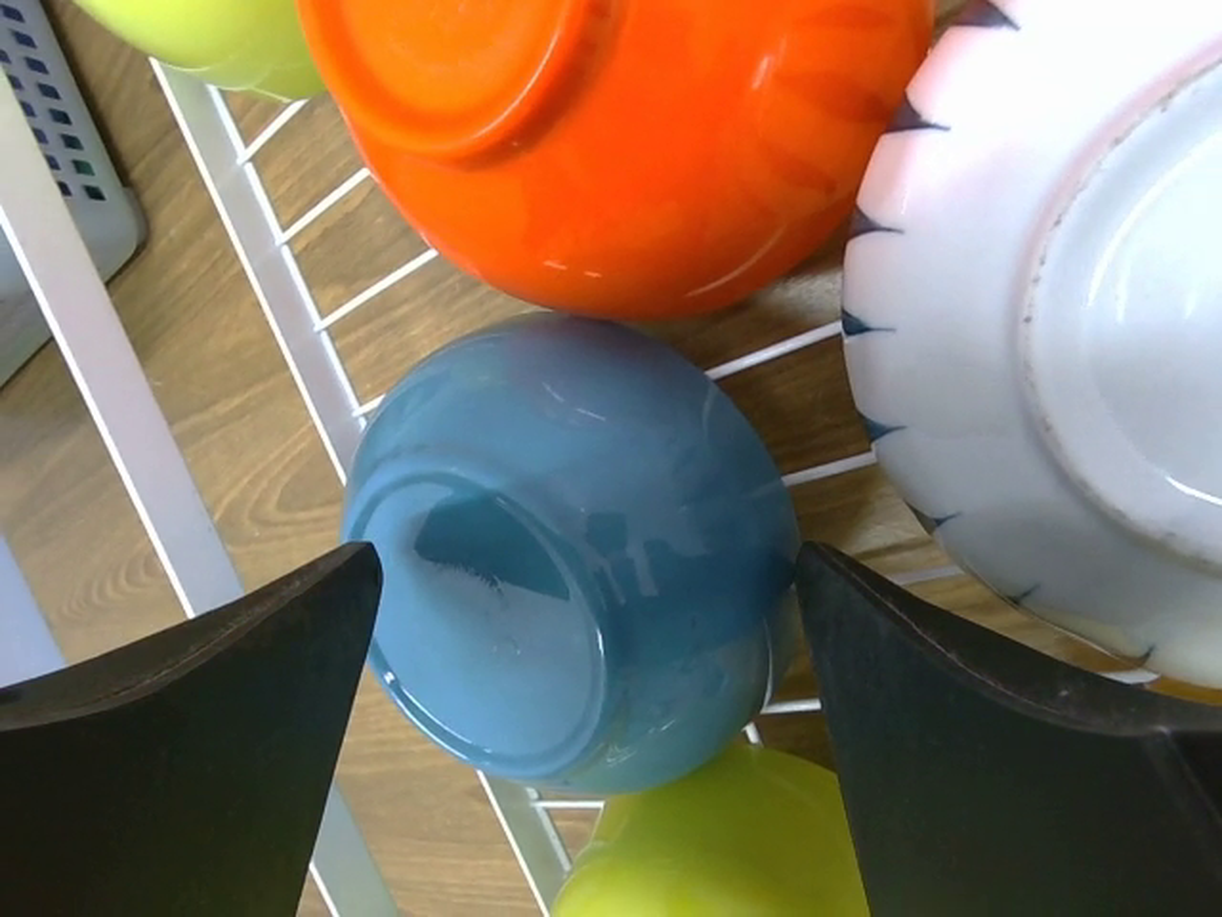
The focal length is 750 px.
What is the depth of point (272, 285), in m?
0.21
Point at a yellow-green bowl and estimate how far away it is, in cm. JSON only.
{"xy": [235, 42], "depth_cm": 16.3}
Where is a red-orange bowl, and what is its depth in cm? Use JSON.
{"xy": [608, 157], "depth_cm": 10.7}
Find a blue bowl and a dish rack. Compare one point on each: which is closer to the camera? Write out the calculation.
Blue bowl: at (575, 514), depth ≈ 13.5 cm
Dish rack: at (48, 247), depth ≈ 16.8 cm
Compare the depths: 13.5 < 16.8
Closer to the camera: blue bowl
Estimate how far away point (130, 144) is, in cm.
30.7
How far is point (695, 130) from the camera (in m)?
0.10
